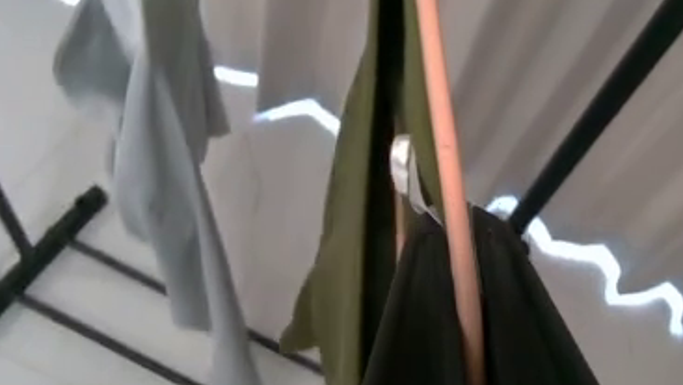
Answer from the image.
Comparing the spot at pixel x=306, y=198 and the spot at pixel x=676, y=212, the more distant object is the spot at pixel x=306, y=198.
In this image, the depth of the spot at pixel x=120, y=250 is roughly one hundred thirty centimetres.
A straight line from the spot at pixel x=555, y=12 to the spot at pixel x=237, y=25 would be seventy-four centimetres long.
